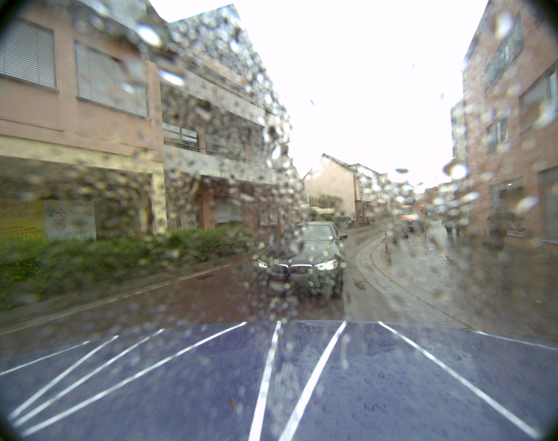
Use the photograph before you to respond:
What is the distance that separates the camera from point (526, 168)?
6907 millimetres

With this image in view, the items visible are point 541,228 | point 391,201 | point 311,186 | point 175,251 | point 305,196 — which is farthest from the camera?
point 391,201

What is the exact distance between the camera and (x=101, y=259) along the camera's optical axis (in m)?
4.43

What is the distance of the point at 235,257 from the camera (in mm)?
8287

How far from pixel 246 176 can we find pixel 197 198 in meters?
2.81

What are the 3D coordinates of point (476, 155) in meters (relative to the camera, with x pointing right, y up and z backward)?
(11.07, 3.80, -11.06)

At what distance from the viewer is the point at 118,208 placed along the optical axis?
8555mm

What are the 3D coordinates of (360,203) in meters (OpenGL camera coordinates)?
(11.39, 2.74, -27.77)

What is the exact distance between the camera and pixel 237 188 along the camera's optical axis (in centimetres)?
1214

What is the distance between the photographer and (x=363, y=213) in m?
27.2

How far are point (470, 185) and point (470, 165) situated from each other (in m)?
1.15

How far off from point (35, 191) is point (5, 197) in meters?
0.61

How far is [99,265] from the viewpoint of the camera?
4389 mm

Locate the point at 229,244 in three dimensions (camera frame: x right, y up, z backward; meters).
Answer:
(-1.97, -0.84, -7.68)

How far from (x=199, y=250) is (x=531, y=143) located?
11.7 m

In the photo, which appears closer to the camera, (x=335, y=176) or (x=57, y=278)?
(x=57, y=278)

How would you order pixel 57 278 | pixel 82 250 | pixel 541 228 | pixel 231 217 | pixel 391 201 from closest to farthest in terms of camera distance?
pixel 57 278, pixel 82 250, pixel 541 228, pixel 231 217, pixel 391 201

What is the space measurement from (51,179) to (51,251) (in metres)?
3.85

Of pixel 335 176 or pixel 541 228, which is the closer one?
pixel 541 228

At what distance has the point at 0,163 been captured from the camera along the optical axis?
4374 mm

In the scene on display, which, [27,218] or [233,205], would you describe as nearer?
[27,218]

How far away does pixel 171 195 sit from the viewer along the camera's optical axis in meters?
9.29

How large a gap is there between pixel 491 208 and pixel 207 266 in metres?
13.4
